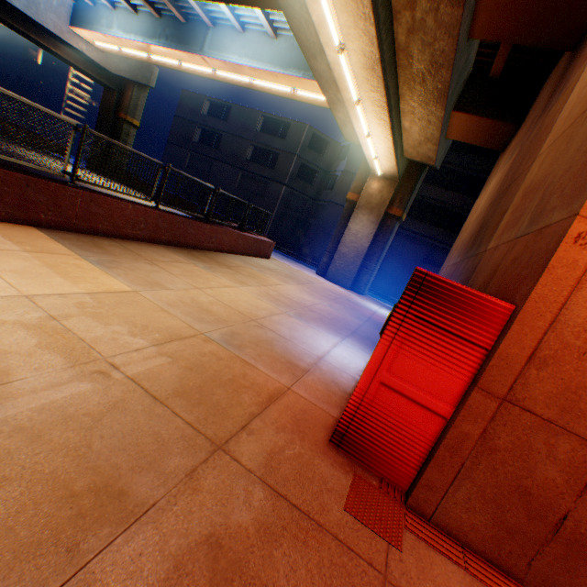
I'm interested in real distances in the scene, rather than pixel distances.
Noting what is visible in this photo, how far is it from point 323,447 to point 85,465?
205 cm

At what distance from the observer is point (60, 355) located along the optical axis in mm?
2768

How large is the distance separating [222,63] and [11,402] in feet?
54.1

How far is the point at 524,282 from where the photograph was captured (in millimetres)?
2496

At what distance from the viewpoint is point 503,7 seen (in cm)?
603

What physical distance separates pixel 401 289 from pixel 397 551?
25477 millimetres

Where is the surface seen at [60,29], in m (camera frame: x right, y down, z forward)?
(-13.45, -15.26, 16.98)

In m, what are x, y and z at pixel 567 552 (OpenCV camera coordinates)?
(2.11, 1.99, 2.26)

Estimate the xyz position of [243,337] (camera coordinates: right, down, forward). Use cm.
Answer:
(-81, 72, 477)

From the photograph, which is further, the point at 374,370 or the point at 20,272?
the point at 20,272

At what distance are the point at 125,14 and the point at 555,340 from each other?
23047 millimetres

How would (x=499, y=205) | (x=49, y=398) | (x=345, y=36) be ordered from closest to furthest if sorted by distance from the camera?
1. (x=49, y=398)
2. (x=499, y=205)
3. (x=345, y=36)

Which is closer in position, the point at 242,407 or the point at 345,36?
the point at 242,407

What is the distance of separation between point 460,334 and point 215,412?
241 centimetres

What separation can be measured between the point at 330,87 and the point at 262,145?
22081 millimetres

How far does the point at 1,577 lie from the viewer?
1.32 m

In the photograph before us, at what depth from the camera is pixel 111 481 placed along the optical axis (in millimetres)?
1883

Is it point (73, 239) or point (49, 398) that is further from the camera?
point (73, 239)

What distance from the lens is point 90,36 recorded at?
57.0ft

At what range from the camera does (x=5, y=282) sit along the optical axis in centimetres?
354

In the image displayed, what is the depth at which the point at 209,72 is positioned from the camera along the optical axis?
1545cm

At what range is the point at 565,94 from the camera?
477 cm

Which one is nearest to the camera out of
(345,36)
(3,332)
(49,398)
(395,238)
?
(49,398)
